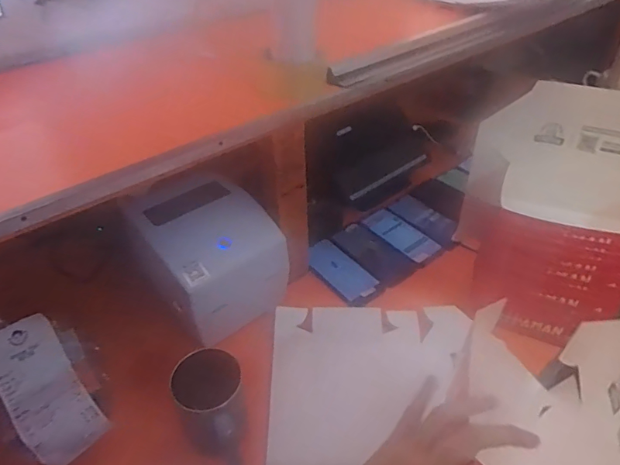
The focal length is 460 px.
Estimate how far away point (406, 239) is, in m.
0.888
